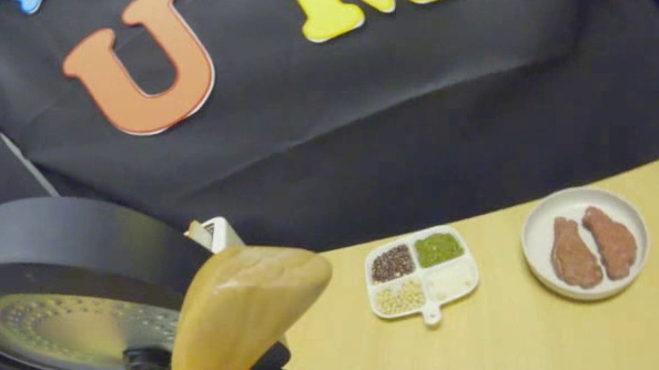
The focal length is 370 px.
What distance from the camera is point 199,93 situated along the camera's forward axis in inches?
24.57

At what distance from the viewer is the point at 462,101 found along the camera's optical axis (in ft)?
2.03

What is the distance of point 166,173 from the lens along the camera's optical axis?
66.6 centimetres

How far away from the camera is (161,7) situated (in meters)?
0.55

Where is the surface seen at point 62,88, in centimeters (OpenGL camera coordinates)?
(-51.2, 25.3, -55.5)

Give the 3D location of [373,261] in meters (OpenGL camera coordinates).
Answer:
(0.078, -0.140, -0.583)

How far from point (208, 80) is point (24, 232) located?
1.920 feet

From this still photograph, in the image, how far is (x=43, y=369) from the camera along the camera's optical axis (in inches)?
7.02

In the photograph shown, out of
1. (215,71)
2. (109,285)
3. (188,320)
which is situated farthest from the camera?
(215,71)

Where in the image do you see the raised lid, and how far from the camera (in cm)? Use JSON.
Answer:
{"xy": [57, 290], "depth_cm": 9.6}

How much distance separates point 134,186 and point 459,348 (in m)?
0.67

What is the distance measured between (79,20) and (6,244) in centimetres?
69.8

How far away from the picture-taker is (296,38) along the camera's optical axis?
0.59 meters

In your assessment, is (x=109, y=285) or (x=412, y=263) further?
(x=412, y=263)

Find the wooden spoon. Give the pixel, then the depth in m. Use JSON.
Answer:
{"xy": [241, 318], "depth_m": 0.080}

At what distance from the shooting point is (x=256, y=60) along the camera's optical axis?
60.4 cm

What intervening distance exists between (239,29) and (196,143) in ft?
0.88

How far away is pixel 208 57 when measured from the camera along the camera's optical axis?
59.7 cm

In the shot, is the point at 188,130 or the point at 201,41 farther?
the point at 188,130

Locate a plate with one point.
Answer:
(586, 244)
